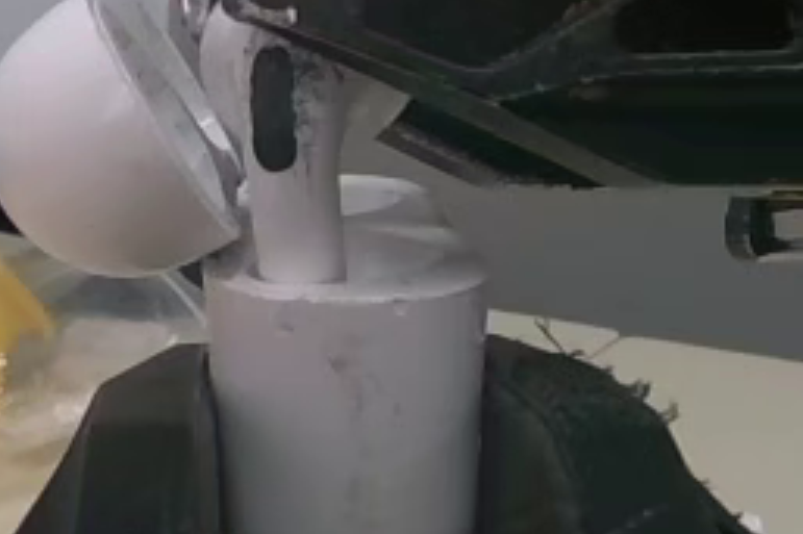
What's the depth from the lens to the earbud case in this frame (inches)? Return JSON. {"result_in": 3.2}
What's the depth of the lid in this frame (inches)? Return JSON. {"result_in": 3.1}
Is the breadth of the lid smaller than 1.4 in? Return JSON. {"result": true}
